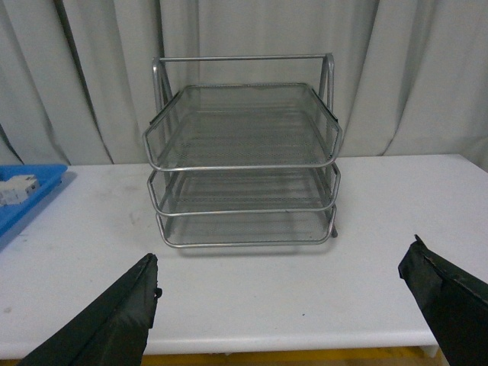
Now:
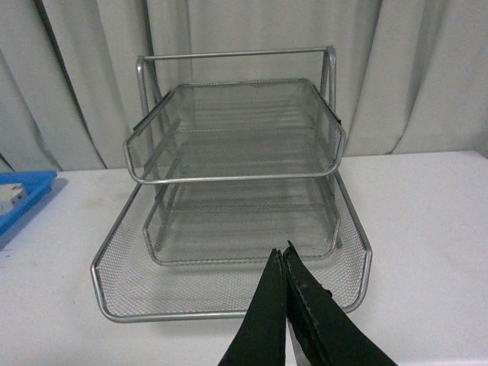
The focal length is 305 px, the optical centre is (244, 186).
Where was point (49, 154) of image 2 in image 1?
[60, 148]
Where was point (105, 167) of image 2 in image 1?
[112, 162]
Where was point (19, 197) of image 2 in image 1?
[33, 187]
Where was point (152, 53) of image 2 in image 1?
[163, 55]
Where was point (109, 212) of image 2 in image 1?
[118, 203]
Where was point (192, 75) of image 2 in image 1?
[199, 77]
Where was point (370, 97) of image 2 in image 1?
[364, 102]
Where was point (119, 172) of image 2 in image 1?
[126, 167]
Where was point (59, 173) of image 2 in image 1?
[68, 167]
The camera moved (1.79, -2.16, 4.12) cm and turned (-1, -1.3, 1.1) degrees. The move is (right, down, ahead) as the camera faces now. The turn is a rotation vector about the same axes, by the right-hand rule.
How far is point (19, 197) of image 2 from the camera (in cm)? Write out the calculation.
Same point in image 1: (33, 187)
Lens distortion: small
Corrected for the turn = (33, 187) rotated by (1, 1.3, -1.1) degrees = (43, 186)
Shift in x = 43 - 19 = 24 px
Pixels from centre = 43 - 244 = -201 px
Depth = (focal length × move right - pixels from centre × move ahead) / shift = (305 × 1.79 - (-201) × 4.12) / 24 = (545.95 - (-828.12)) / 24 = 1374.07 / 24 = 57.3 cm
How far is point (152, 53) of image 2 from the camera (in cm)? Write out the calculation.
Same point in image 1: (163, 55)
Lens distortion: small
Corrected for the turn = (163, 55) rotated by (1, 1.3, -1.1) degrees = (167, 51)
Shift in x = 167 - 152 = 15 px
Pixels from centre = 167 - 244 = -77 px
Depth = (focal length × move right - pixels from centre × move ahead) / shift = (305 × 1.79 - (-77) × 4.12) / 15 = (545.95 - (-317.24)) / 15 = 863.19 / 15 = 57.5 cm
